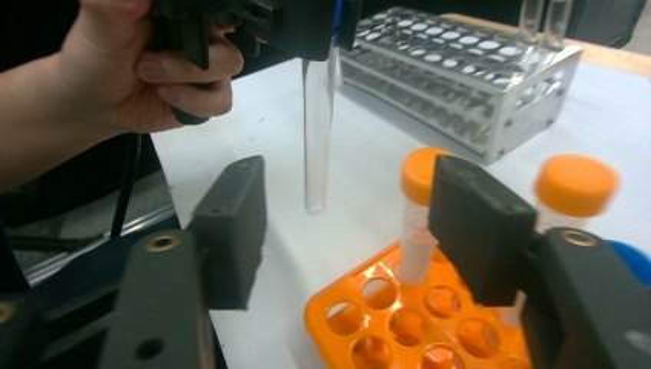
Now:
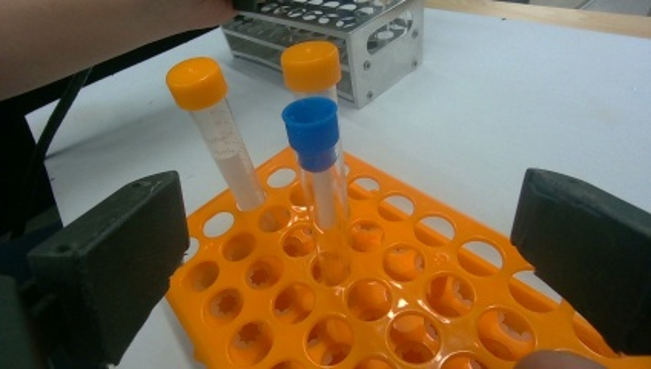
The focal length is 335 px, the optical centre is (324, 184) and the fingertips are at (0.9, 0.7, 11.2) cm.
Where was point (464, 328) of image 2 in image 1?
out of view
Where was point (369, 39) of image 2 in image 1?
[517, 97]
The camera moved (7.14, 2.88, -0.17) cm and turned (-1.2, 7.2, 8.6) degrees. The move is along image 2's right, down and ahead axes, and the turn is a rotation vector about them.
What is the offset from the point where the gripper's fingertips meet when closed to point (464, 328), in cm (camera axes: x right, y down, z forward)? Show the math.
Same point in image 1: out of view, so can't triangulate
Estimated depth: about 12.1 cm
Right of the camera = (x - centre x) * depth / focal length = (464 - 324) * 12.1 / 335 = 5.1 cm
Down from the camera = (y - centre y) * depth / focal length = (328 - 184) * 12.1 / 335 = 5.2 cm
From the fingertips = (right, down, depth) - fingertips = (5.1, 5.2, 12.1) - (0.9, 0.7, 11.2) = (4.2, 4.5, 0.9) cm
Would closing now pinch that exact spot? no
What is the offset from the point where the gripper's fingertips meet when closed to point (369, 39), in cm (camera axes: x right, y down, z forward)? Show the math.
Same point in image 1: (517, 97)
Lens distortion: small
Corrected for the turn = (517, 97) rotated by (1.2, -7.2, -8.6) degrees = (451, 71)
Shift in x = 451 - 369 = 82 px
Pixels from centre = 451 - 324 = 127 px
Depth = (focal length * move right - pixels from centre * move ahead) / shift = (335 * 7.14 - 127 * (-0.17)) / 82 = (2391.9 - (-21.59)) / 82 = 2413.49 / 82 = 29.4 cm
Right of the camera = (x - centre x) * depth / focal length = (369 - 324) * 29.4 / 335 = 3.9 cm
Down from the camera = (y - centre y) * depth / focal length = (39 - 184) * 29.4 / 335 = -12.7 cm
From the fingertips = (right, down, depth) - fingertips = (3.9, -12.7, 29.4) - (0.9, 0.7, 11.2) = (3.0, -13.4, 18.2) cm
Would closing now pinch that exact spot? no
